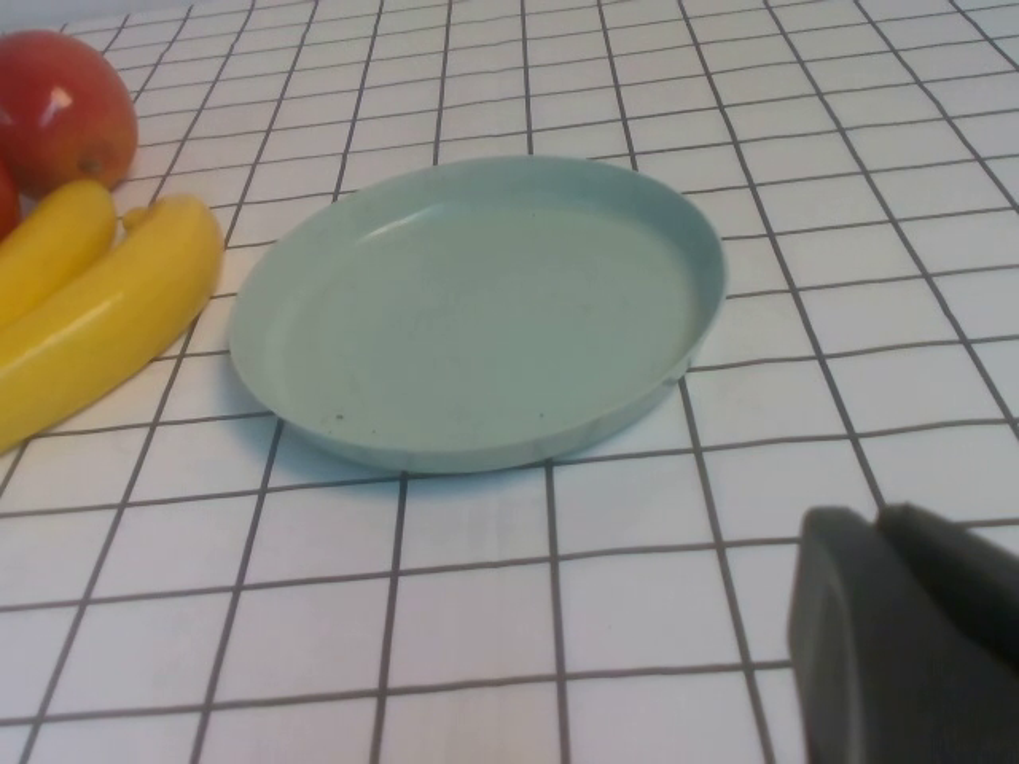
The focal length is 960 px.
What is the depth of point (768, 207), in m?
0.435
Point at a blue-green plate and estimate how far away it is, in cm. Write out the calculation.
Pixel: (480, 309)
Edge pixels: (229, 346), (724, 285)
Size in pixels = √((724 - 229)² + (346 - 285)²) = 499 px
Actual size ≈ 19.1 cm
Distance = focal length · actual size / size in pixels = 960 · 19.1 / 499 = 36.7 cm
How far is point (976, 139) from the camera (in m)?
0.455
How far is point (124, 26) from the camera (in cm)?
73.9
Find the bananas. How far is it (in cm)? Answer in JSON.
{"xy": [112, 319], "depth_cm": 37.6}
